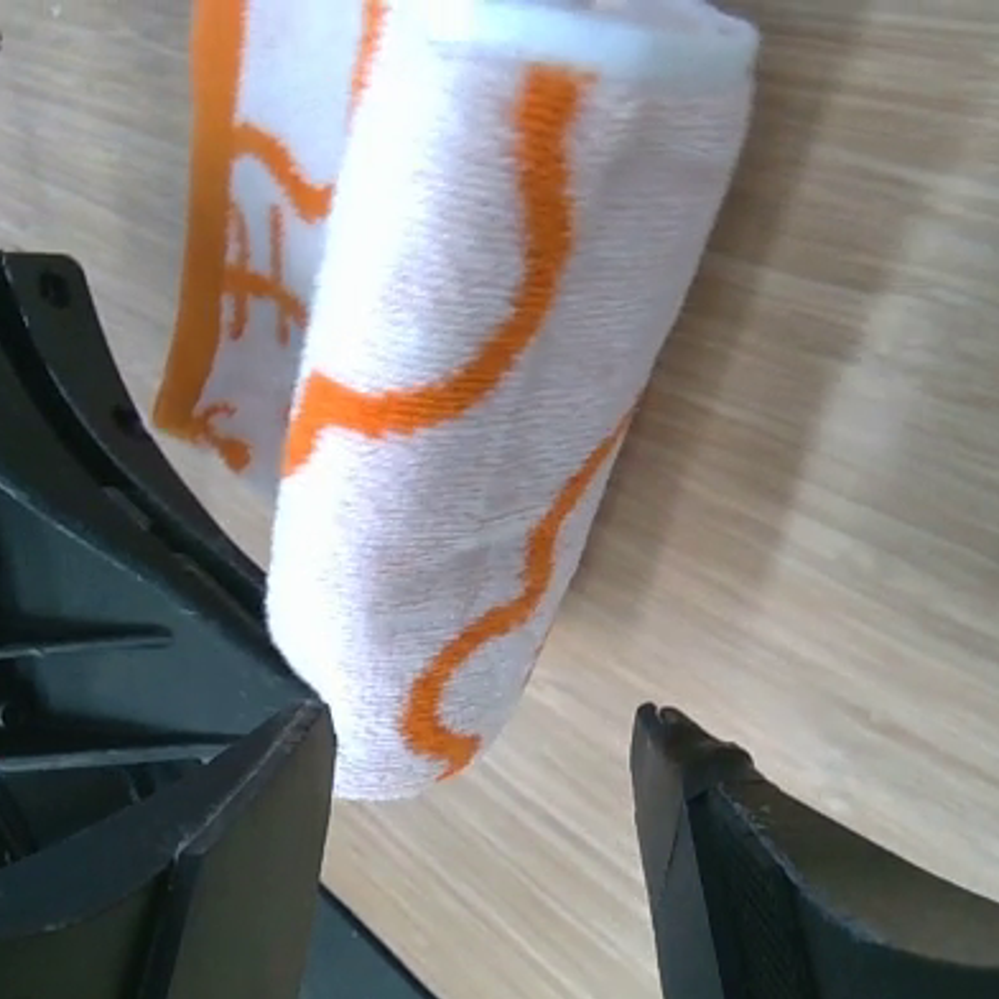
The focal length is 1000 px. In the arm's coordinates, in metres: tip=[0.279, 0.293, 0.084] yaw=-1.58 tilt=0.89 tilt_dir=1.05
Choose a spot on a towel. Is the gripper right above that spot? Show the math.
Towel: pixel (457, 197)
Where the gripper would land: (753, 589)
Error right in the image ≈ -0.014 m
Error up in the image ≈ 0.072 m
Image right, in the arm's axes = (cos(yaw), sin(yaw)) = (cos(-1.58), sin(-1.58)) = (-0.009, -1.000)
Image up, in the arm's axes = (-sin(yaw), cos(yaw)) = (1.000, -0.009)
Move = error right × image right + error up × image up = -0.014 × (-0.009, -1.000) + 0.072 × (1.000, -0.009) = (0.072, 0.013) m
Target = tip + move = (0.279, 0.293) + (0.072, 0.013) = (0.351, 0.306) m
Length of the move = √(0.072² + 0.013²) = 0.073 m
Lined up (within 0.02 m)? 0.073 ≥ 0.02, so no
